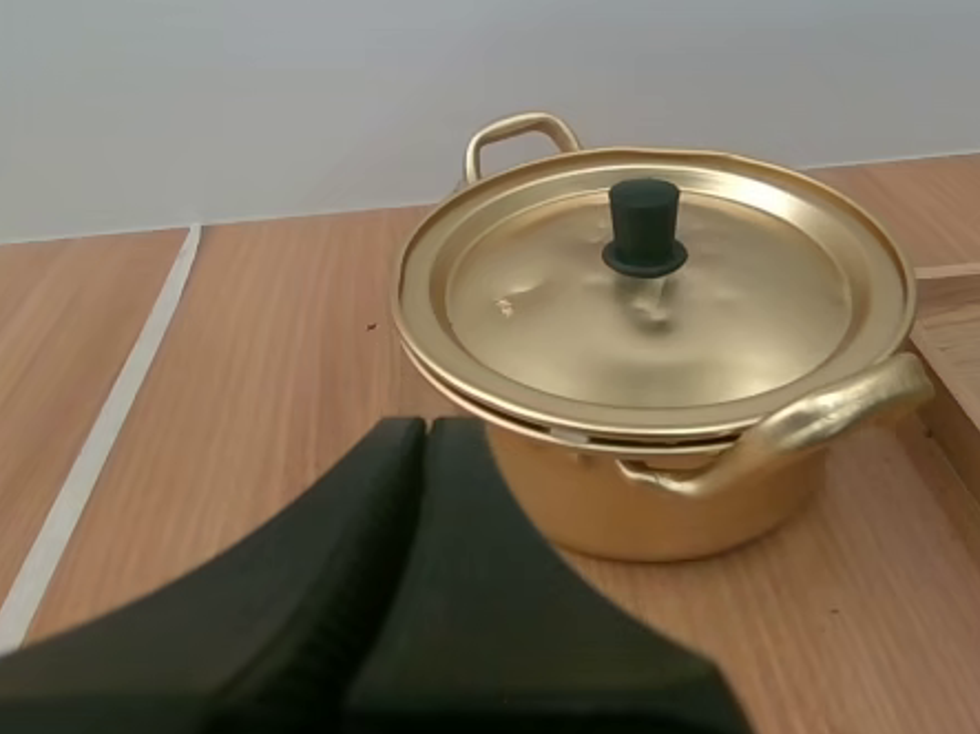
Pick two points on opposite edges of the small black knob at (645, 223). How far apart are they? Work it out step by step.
True size ~ 3.1 cm
Edges: (645, 180), (645, 277)
Size in pixels = 277 - 180 = 97 px
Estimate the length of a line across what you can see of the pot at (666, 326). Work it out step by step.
True size ~ 18.8 cm
Edges: (513, 117), (805, 501)
Size in pixels = sqrt((805 - 513)**2 + (501 - 117)**2) = 482 px
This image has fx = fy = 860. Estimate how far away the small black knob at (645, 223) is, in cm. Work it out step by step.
Depth = focal length * true size / size in pixels = 860 * 3.1 / 97 = 27.5 cm
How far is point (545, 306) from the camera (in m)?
0.274
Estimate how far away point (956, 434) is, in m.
0.295
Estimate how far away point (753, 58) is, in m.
0.468
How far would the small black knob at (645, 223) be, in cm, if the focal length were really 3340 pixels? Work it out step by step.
Depth = focal length * true size / size in pixels = 3340 * 3.1 / 97 = 106.7 cm
